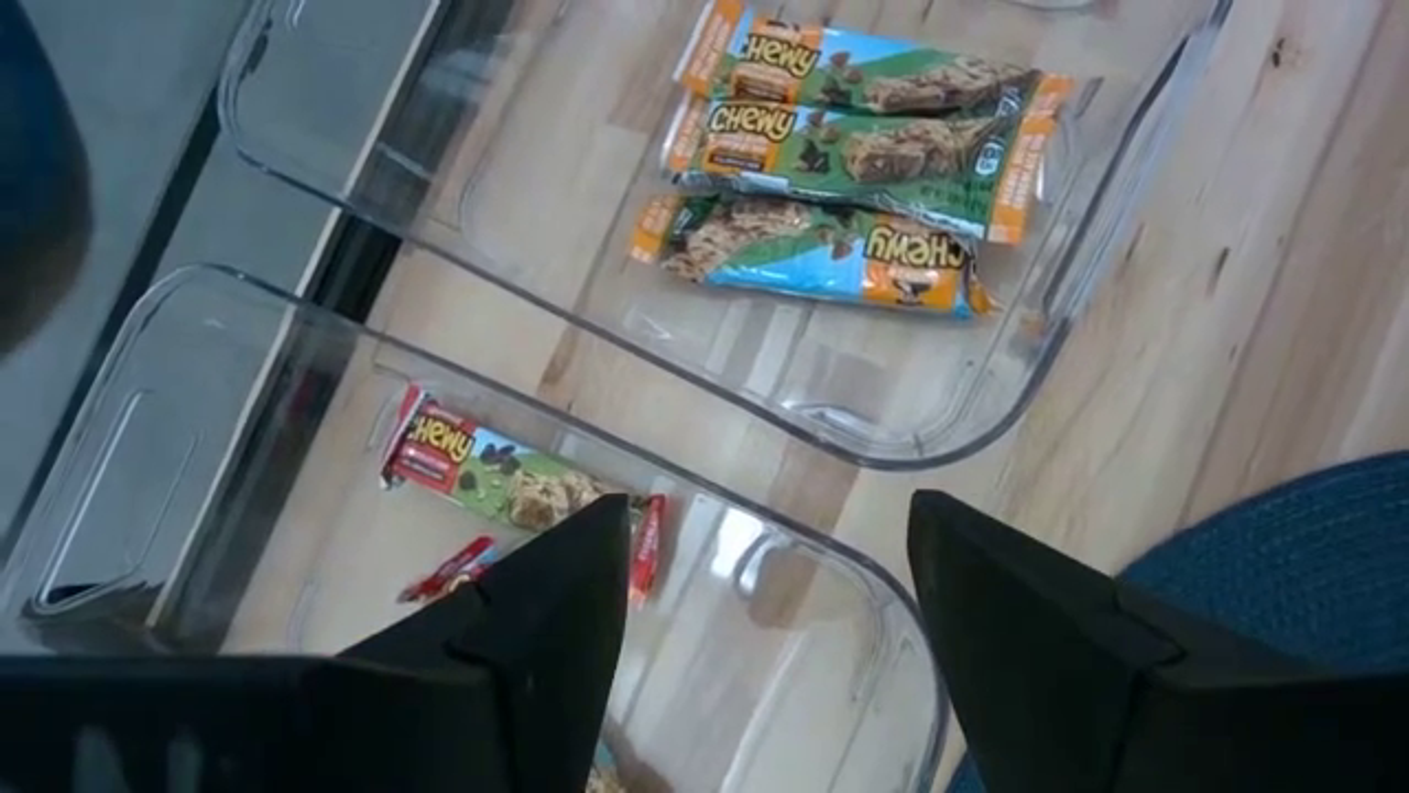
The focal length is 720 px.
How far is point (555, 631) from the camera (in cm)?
7.0
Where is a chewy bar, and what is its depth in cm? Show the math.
Position in the image: (820, 252)
Edge pixels: (636, 227), (974, 272)
Span in the image = √((974 - 636)² + (272 - 227)²) = 341 px
Physical span ≈ 12.3 cm
Distance = focal length · physical span / span in the image = 720 · 12.3 / 341 = 26.0 cm
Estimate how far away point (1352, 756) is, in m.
0.04
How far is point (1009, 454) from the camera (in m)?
0.24
